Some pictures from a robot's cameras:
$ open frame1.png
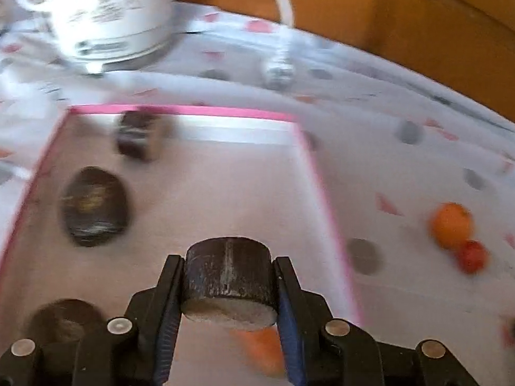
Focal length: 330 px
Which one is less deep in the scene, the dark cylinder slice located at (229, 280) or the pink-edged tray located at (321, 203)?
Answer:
The dark cylinder slice.
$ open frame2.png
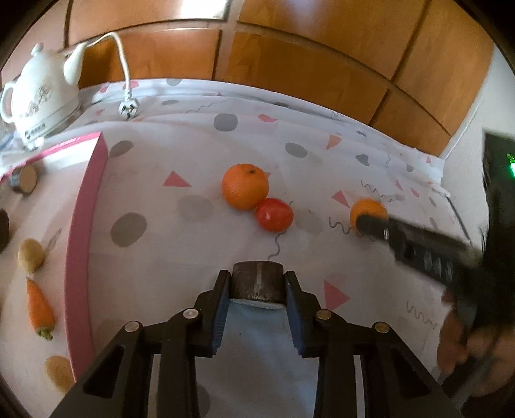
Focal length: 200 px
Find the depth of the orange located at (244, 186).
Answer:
Approximately 0.15 meters.
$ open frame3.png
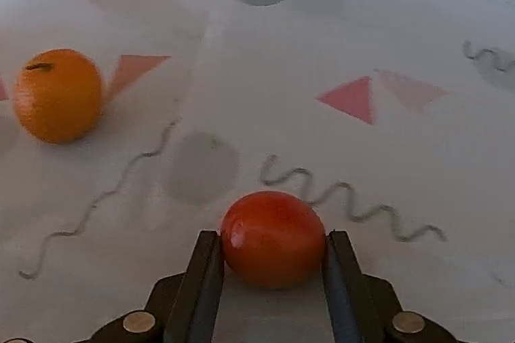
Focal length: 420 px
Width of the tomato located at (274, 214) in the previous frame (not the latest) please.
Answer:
Approximately 0.03 meters.
